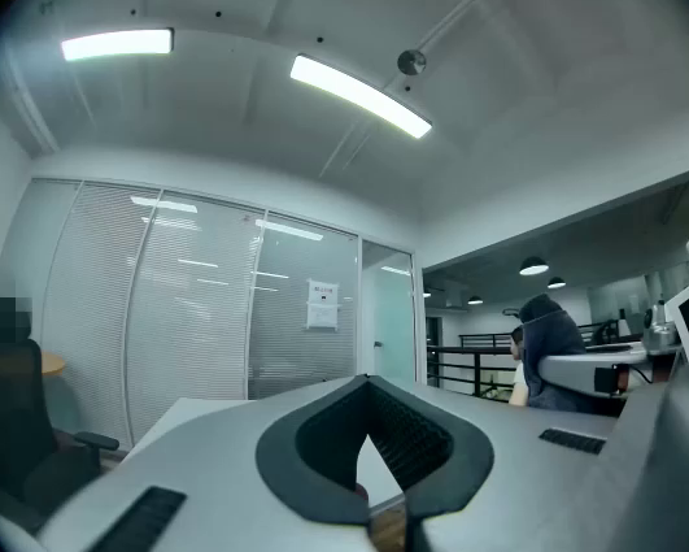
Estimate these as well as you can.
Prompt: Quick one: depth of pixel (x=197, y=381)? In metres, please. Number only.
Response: 1.33

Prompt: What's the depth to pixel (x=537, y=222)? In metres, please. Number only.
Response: 1.46

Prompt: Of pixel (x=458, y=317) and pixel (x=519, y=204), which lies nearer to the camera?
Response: pixel (x=519, y=204)

